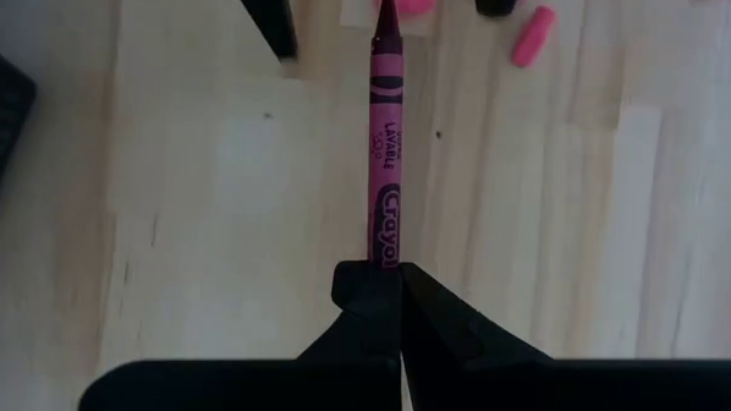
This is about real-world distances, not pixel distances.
measured distance point column 691, row 82 to point column 319, row 135: 18.5 centimeters
depth difference (point column 319, row 135 farther than point column 488, row 323): 10.7 centimeters
point column 55, row 147 distance from point column 478, row 43: 19.2 centimeters
depth at point column 55, row 147: 16.6 centimeters
point column 691, row 82 depth value: 19.5 centimeters
point column 14, row 246 camera depth: 16.6 centimeters
point column 459, row 70 depth estimate: 18.3 centimeters
sensor-to-point column 478, row 43 distance: 18.4 centimeters
